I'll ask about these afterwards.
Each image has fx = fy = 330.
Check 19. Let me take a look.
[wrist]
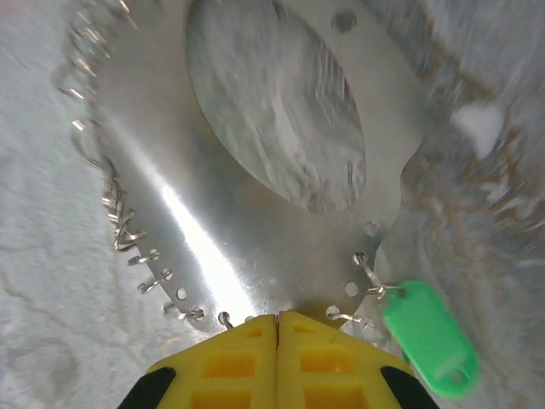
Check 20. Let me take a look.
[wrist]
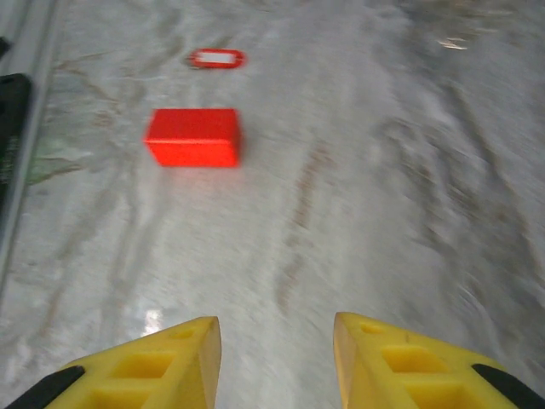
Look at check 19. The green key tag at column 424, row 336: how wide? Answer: around 0.9 inches
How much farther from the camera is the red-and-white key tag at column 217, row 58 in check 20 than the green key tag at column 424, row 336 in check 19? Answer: 6.7 inches
